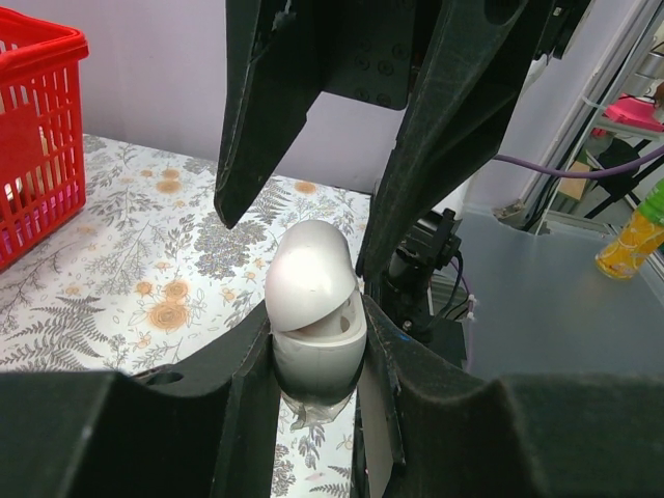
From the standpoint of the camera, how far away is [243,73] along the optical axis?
126 mm

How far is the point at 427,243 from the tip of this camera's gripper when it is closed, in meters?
0.367

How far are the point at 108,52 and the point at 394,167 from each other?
31.10 inches

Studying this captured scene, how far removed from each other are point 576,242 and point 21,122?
2.936 ft

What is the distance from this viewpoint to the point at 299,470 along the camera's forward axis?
14.91 inches

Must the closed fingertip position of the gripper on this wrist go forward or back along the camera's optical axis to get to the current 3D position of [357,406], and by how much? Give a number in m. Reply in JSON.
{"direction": "forward", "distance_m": 0.290}

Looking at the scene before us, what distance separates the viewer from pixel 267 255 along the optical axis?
597mm

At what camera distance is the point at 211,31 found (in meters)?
0.671

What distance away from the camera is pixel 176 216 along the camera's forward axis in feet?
2.063

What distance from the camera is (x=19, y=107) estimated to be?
1.380 feet

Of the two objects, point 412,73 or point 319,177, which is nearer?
point 412,73

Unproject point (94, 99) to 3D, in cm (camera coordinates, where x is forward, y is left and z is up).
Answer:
(76.5, 43.5, 29.2)

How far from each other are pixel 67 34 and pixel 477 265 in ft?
2.132

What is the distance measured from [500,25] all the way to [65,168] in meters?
0.582

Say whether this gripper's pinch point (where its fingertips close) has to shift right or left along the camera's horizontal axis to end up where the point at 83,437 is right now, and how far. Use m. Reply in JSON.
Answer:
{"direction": "left", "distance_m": 0.017}

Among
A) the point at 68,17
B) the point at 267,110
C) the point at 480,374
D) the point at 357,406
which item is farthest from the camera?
the point at 68,17

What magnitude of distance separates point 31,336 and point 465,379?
0.499 meters

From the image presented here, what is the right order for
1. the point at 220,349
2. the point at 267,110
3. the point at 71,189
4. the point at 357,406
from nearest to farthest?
1. the point at 220,349
2. the point at 267,110
3. the point at 357,406
4. the point at 71,189

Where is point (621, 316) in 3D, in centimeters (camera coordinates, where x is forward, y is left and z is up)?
(63.8, -47.3, -10.2)

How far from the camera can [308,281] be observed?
9.8cm

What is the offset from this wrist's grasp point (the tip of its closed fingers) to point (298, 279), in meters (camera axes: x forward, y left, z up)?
(-0.052, 0.005, 0.012)

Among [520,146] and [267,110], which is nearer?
[267,110]

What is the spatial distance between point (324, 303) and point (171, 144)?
2.642 ft

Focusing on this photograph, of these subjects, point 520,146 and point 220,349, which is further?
point 520,146

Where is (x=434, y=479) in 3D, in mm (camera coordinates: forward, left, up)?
(52, -14, -29)

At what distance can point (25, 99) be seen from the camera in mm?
447

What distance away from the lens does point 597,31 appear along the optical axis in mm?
605
